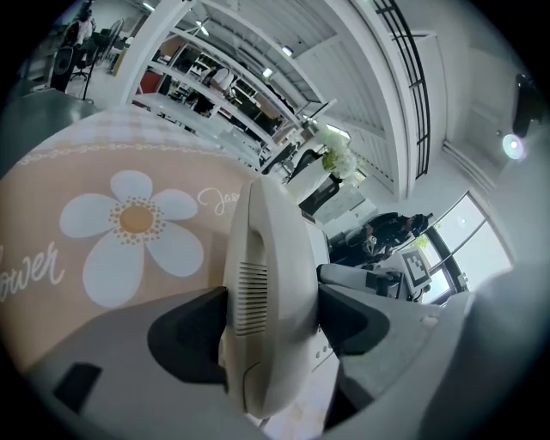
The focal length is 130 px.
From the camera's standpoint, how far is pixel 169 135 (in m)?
0.220

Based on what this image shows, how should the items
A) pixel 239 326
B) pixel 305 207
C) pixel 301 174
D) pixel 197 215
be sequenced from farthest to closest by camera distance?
pixel 305 207, pixel 301 174, pixel 197 215, pixel 239 326

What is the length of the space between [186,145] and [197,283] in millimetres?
300

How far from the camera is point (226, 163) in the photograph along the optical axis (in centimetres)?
32.8

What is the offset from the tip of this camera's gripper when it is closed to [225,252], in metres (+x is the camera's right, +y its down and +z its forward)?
(-0.077, -0.009, 0.068)

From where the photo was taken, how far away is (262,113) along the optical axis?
5.847 ft

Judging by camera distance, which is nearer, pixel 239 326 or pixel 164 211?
pixel 239 326

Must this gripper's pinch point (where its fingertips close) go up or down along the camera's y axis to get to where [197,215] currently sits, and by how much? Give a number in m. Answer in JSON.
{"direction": "up", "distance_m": 0.062}

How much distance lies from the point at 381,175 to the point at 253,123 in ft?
12.588

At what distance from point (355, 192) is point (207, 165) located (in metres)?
3.990

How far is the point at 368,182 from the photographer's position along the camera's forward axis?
11.115 feet

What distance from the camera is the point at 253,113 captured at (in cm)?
171.4

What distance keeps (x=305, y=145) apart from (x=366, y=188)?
2859 millimetres

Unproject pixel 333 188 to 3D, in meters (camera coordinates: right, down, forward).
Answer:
(0.546, -0.296, 1.099)

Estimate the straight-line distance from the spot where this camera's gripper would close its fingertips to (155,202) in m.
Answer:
0.183

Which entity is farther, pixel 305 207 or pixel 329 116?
pixel 329 116

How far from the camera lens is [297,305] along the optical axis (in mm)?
78

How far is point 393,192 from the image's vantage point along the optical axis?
2.780 meters

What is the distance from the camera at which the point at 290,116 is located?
124.2 cm

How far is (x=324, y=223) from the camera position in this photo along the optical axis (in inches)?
145.62

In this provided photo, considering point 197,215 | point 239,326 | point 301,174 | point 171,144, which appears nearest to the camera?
point 239,326

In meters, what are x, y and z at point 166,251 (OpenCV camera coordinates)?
(-0.119, 0.034, 0.119)

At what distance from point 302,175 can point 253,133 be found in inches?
88.00

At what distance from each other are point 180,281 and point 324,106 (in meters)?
1.869

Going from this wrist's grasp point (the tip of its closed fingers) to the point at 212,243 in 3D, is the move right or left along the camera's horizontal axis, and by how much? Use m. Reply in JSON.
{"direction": "left", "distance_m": 0.093}

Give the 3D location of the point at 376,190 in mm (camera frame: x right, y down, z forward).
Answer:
(2985, -896, 3138)

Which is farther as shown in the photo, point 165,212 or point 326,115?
point 326,115
